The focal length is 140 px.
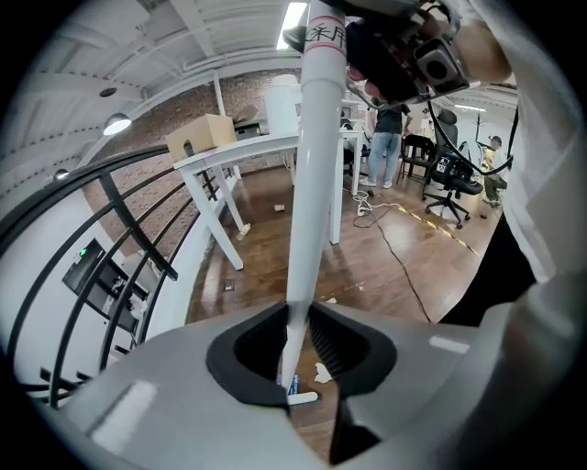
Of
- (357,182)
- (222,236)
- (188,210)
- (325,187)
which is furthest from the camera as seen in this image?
(188,210)

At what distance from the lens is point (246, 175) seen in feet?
10.762

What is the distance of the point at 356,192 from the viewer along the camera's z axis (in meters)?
1.632

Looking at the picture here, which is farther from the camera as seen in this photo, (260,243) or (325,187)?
(260,243)

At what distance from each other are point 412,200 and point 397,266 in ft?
3.987

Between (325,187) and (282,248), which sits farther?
(282,248)

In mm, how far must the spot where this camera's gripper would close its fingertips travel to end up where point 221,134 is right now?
691

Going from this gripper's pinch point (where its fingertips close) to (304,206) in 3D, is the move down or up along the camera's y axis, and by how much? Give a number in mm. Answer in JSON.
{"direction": "up", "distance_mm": 69}

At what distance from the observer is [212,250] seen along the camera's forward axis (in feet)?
3.861

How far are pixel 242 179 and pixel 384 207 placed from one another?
9.779 feet

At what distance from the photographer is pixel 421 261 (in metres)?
0.789

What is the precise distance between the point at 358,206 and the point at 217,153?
4.581ft

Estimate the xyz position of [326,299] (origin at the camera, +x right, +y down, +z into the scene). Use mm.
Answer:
(167, 367, 715)

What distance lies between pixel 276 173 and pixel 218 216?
1.780 m

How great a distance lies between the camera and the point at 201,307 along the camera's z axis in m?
0.739

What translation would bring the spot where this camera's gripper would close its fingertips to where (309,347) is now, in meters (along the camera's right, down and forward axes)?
(0.051, 0.473, 0.423)

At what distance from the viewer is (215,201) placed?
1.883 m

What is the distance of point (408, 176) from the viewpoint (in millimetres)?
2165

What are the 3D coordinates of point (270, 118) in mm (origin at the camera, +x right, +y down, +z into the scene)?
(-126, -542, 540)

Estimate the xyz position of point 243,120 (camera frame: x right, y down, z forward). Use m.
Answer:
(-0.294, -0.624, 0.614)

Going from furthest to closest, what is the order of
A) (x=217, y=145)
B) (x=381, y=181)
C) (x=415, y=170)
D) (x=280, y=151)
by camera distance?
1. (x=415, y=170)
2. (x=381, y=181)
3. (x=280, y=151)
4. (x=217, y=145)

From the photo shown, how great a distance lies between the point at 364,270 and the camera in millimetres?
827

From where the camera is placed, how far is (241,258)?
1050mm

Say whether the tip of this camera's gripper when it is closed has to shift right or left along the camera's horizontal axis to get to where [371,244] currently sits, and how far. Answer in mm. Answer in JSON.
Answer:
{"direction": "right", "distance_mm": 570}

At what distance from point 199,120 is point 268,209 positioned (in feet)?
4.154

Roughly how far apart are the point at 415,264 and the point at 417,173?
107.44 inches

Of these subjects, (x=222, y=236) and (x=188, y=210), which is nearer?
(x=222, y=236)
